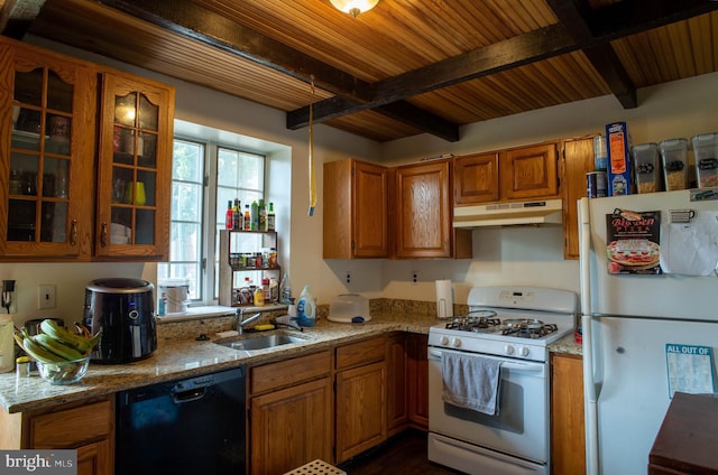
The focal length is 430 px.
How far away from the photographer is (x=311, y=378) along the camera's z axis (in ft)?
8.02

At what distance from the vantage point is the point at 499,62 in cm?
214

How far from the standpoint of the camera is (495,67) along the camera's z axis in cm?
216

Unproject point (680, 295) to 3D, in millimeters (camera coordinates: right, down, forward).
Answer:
(1440, 259, 1924)

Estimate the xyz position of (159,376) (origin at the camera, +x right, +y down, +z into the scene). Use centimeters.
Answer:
(-83, 58, 179)

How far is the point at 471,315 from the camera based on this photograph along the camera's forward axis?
320 cm

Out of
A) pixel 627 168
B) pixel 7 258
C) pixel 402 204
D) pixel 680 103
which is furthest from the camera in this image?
pixel 402 204

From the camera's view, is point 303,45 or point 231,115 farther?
point 231,115

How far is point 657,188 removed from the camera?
7.10 ft

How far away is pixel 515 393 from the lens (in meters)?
2.44

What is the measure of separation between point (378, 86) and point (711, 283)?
1.95m

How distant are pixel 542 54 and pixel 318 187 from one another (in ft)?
6.42

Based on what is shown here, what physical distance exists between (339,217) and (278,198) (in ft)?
1.61

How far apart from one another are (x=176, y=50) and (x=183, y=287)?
4.41 ft

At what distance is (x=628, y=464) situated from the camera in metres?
2.03

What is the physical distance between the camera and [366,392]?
2807 millimetres

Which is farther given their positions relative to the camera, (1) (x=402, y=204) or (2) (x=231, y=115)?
(1) (x=402, y=204)

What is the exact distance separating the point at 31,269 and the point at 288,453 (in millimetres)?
1566

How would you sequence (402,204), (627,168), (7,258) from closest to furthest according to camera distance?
(7,258)
(627,168)
(402,204)

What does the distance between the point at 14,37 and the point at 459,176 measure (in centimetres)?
265

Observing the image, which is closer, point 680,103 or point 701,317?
point 701,317

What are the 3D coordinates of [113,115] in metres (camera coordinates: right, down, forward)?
(-1.16, -0.58, 2.04)

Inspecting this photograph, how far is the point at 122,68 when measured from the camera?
2.37 m
